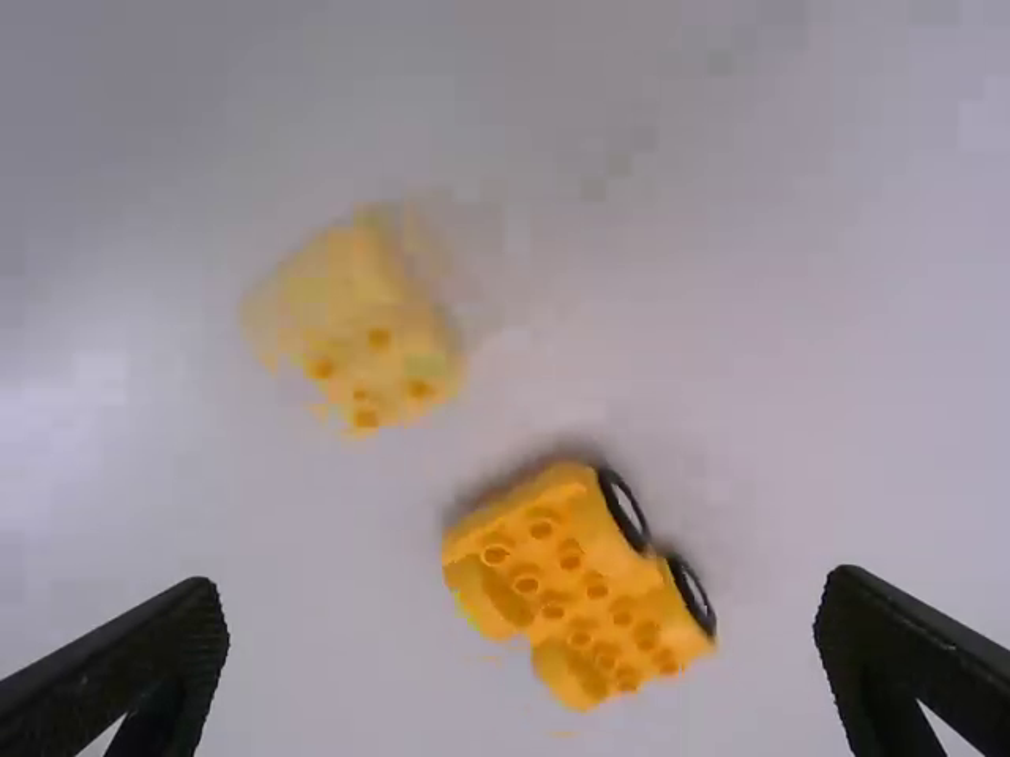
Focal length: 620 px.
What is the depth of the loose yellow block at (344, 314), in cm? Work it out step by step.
Actual size ~ 5.2 cm
Opposite edges: (313, 237), (389, 426)
Size in pixels = sqrt((389 - 313)**2 + (426 - 237)**2) = 204 px
Distance = focal length * actual size / size in pixels = 620 * 5.2 / 204 = 15.8 cm
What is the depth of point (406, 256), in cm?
15.8
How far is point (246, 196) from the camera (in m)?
0.149
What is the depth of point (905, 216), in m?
0.156
